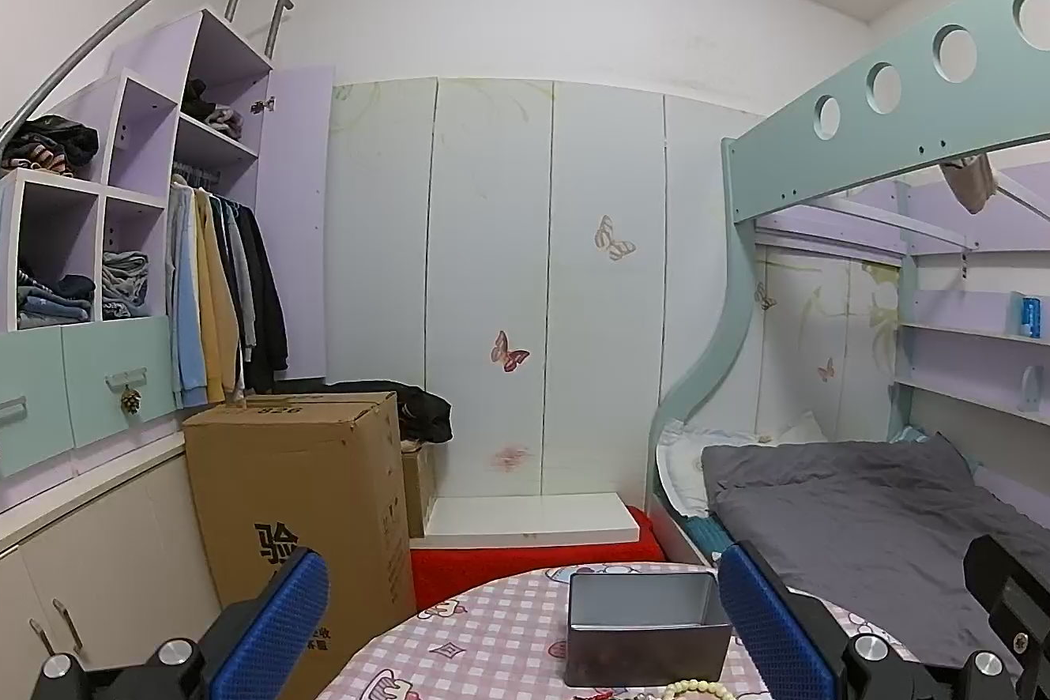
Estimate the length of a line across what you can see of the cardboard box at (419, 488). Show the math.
Real size ≈ 26.9 cm
Edges: (416, 441), (423, 535)
Apparent size = sqrt((423 - 416)^2 + (535 - 441)^2) = 94 px
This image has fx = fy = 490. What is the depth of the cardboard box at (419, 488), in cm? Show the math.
Depth = focal length * real size / apparent size = 490 * 26.9 / 94 = 140.2 cm
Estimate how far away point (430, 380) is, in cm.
158.0
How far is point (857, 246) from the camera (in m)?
1.508
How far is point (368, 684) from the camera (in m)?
0.365
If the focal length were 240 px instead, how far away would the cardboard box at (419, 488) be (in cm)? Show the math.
Depth = focal length * real size / apparent size = 240 * 26.9 / 94 = 68.7 cm
